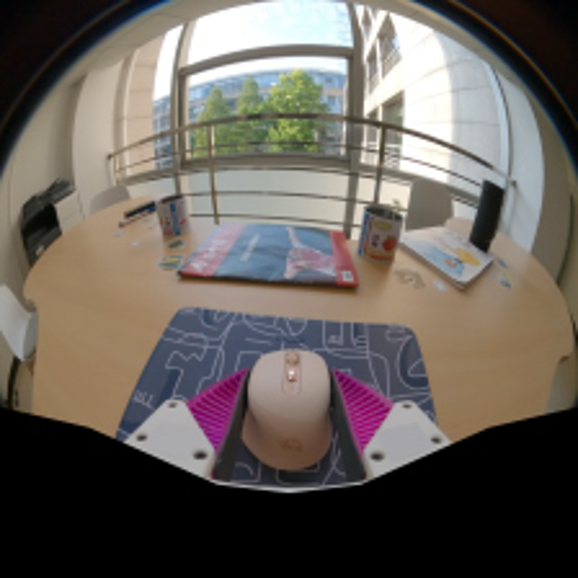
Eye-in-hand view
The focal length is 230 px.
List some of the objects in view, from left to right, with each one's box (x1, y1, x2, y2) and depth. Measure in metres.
1. dark blue mouse pad: [116, 307, 436, 488]; 0.231 m
2. tin can: [157, 196, 188, 237]; 0.442 m
3. red and blue magazine: [178, 222, 359, 286]; 0.384 m
4. tin can: [359, 204, 403, 263]; 0.345 m
5. white chair: [405, 178, 454, 230]; 1.103 m

